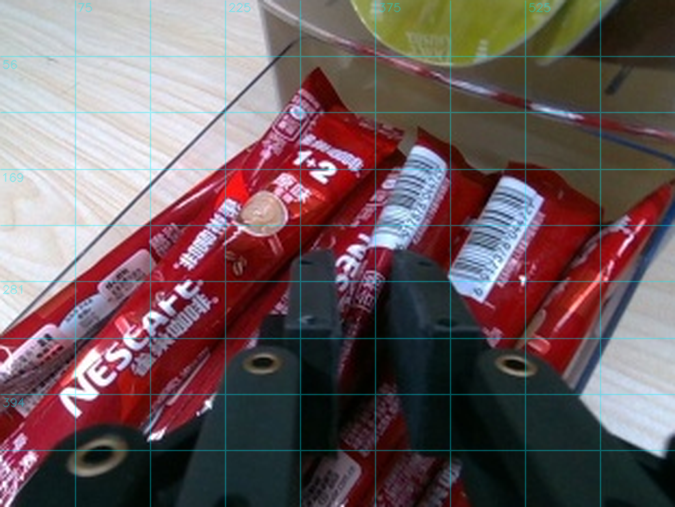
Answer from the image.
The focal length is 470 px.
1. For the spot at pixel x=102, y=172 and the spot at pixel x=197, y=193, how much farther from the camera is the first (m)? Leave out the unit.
0.108
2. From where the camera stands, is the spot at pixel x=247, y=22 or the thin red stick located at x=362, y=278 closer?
thin red stick located at x=362, y=278
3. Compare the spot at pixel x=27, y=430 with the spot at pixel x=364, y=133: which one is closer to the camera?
spot at pixel x=27, y=430
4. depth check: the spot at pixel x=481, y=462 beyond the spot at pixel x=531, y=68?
No
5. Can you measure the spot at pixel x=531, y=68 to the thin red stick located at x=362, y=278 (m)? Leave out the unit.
0.056
